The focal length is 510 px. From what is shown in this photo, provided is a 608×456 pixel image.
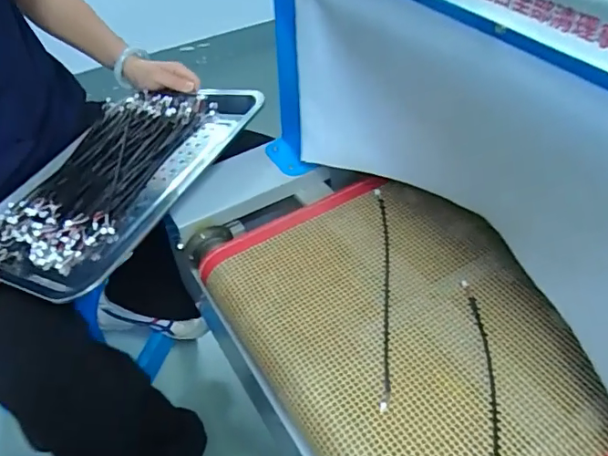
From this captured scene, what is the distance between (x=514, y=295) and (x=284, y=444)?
2.113 ft

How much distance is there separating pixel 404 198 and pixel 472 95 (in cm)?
20.9

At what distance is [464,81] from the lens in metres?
0.419

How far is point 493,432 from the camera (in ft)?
1.419

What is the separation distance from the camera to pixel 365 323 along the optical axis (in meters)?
0.510

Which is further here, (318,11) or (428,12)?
(318,11)

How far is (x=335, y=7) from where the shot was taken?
1.605 ft

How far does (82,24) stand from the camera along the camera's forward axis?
87.8 centimetres

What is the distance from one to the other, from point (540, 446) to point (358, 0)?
15.87 inches

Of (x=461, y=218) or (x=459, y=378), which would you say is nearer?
(x=459, y=378)

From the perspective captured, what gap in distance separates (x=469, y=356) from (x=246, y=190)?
0.315 metres

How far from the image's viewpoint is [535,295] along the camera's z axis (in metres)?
0.526

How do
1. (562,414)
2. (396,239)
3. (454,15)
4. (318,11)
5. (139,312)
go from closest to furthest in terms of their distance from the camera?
(454,15) < (562,414) < (318,11) < (396,239) < (139,312)

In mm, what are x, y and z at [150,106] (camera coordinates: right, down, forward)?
(-239, -190, 775)

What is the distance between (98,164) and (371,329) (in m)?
0.424

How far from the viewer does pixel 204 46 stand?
2128 millimetres

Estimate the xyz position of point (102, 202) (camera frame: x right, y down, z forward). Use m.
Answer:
(-0.254, -0.033, 0.623)

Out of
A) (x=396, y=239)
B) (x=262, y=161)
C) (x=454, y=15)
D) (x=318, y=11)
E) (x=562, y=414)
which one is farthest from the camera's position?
(x=262, y=161)

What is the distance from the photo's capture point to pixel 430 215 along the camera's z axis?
0.609m

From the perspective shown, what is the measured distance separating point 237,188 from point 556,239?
354 millimetres

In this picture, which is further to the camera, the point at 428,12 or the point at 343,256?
the point at 343,256

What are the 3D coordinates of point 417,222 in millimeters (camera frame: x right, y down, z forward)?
(130, -6, 601)

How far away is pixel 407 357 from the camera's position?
482 mm
